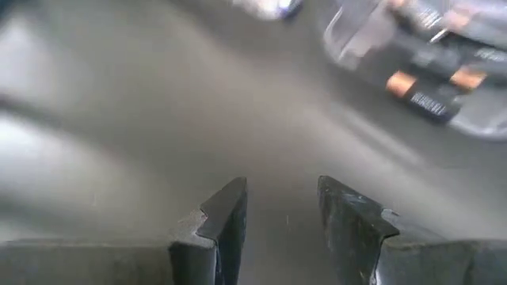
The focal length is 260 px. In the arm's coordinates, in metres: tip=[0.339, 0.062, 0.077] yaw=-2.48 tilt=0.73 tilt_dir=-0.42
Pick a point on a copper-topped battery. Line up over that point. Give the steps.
Copper-topped battery: at (402, 81)
Going straight down, the gripper lands at: (312, 198)
Gap right in the image ≈ 0.065 m
Gap up in the image ≈ 0.077 m
Image right, in the arm's axes = (cos(yaw), sin(yaw)) = (cos(-2.48), sin(-2.48)) = (-0.789, -0.614)
Image up, in the arm's axes = (-sin(yaw), cos(yaw)) = (0.614, -0.789)
Move = gap right × image right + gap up × image up = 0.065 × (-0.789, -0.614) + 0.077 × (0.614, -0.789) = (-0.004, -0.101) m
Goal = tip + move = (0.339, 0.062) + (-0.004, -0.101) = (0.335, -0.039) m
Length of the move = √((-0.004)² + (-0.101)²) = 0.101 m
Lined up before the move (within 0.02 m)? 0.101 ≥ 0.02, so no
